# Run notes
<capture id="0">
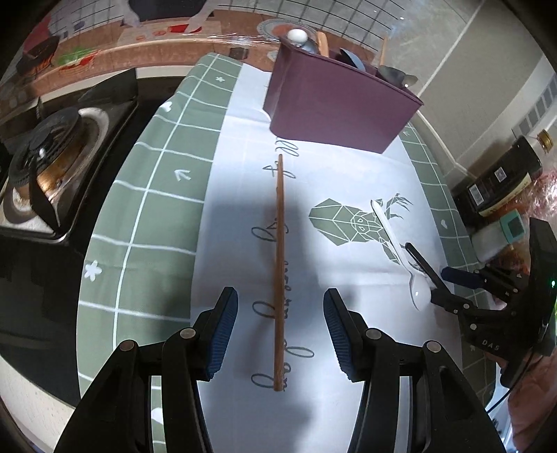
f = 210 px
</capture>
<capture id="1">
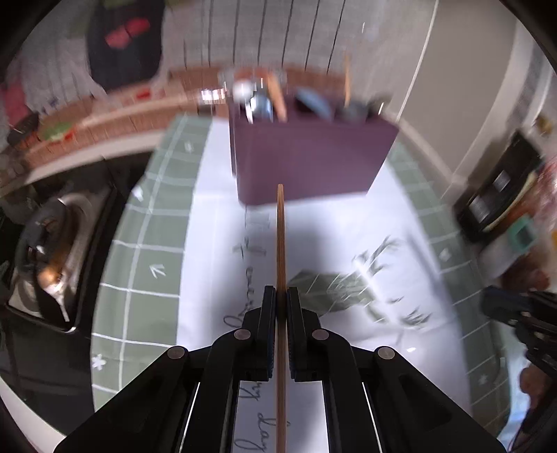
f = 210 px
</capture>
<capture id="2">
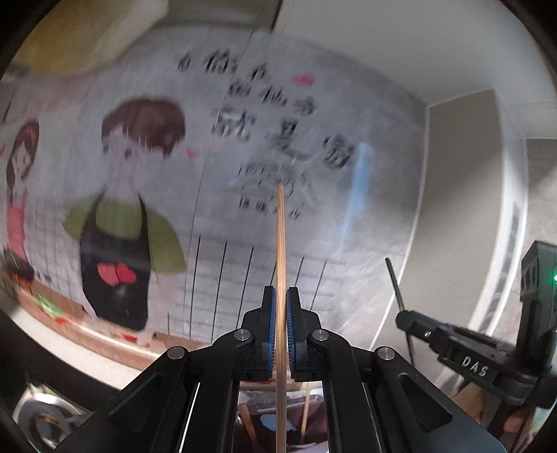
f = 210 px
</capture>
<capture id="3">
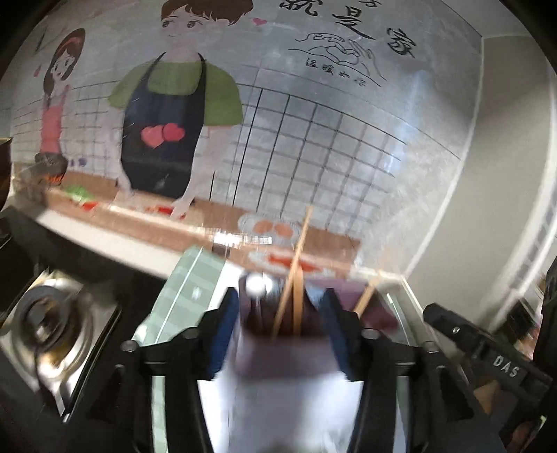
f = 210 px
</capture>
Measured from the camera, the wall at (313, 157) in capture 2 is 31.1 centimetres away.
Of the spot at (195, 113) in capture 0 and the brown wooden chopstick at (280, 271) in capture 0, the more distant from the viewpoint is the spot at (195, 113) in capture 0.
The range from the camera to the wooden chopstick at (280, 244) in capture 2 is 14.5 centimetres.
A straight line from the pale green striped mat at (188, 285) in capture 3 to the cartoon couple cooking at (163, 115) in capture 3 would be 27.4 centimetres long.
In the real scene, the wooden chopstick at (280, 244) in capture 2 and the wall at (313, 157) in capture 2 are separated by 21.5 centimetres, point to point.
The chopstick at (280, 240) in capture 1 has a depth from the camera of 14.3 centimetres.
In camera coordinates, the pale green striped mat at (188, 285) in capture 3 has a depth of 29.9 centimetres.
